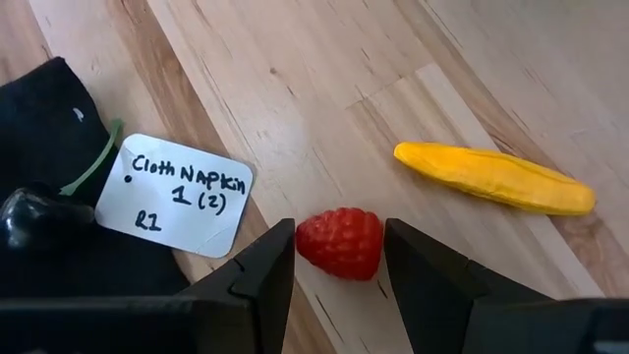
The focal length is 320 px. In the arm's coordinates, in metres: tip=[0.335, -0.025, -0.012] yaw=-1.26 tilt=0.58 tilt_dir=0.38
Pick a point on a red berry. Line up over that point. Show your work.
Red berry: at (338, 244)
Where the gripper would land: (345, 235)
Gap right in the picture ≈ -0.002 m
Gap up in the picture ≈ -0.004 m
Picture right, in the arm's axes = (cos(yaw), sin(yaw)) = (cos(-1.26), sin(-1.26)) = (0.306, -0.952)
Picture up, in the arm's axes = (-sin(yaw), cos(yaw)) = (0.952, 0.306)
Move = gap right × picture right + gap up × picture up = -0.002 × (0.306, -0.952) + (-0.004) × (0.952, 0.306) = (-0.004, 0.001) m
Goal = tip + move = (0.335, -0.025) + (-0.004, 0.001) = (0.331, -0.024) m
Distance to move = √((-0.004)² + 0.001²) = 0.004 m
Lined up before moving (within 0.02 m)? 0.004 < 0.02, so yes
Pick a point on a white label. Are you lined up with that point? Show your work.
White label: at (177, 197)
Where the gripper would land: (345, 235)
Gap right in the picture ≈ -0.060 m
Gap up in the picture ≈ 0.013 m
Picture right, in the arm's axes = (cos(yaw), sin(yaw)) = (cos(-1.26), sin(-1.26)) = (0.306, -0.952)
Picture up, in the arm's axes = (-sin(yaw), cos(yaw)) = (0.952, 0.306)
Move = gap right × picture right + gap up × picture up = -0.060 × (0.306, -0.952) + 0.013 × (0.952, 0.306) = (-0.006, 0.061) m
Goal = tip + move = (0.335, -0.025) + (-0.006, 0.061) = (0.329, 0.036) m
Distance to move = √((-0.006)² + 0.061²) = 0.061 m
Lined up (within 0.02 m)? 0.061 ≥ 0.02, so no
